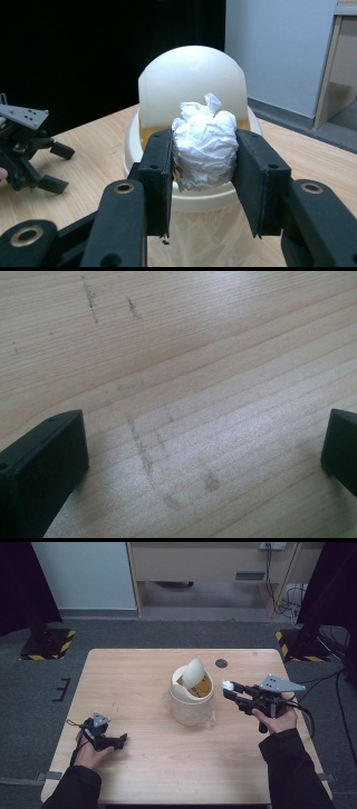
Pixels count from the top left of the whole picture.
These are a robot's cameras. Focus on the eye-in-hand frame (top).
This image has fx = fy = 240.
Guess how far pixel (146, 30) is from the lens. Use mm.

1161 mm

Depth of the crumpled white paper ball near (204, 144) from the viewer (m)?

0.092 m

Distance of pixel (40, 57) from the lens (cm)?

91.1 cm

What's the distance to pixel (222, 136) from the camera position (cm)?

9.3 cm

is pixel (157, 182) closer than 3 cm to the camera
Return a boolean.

false

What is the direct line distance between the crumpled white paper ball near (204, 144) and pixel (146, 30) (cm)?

119.1 cm

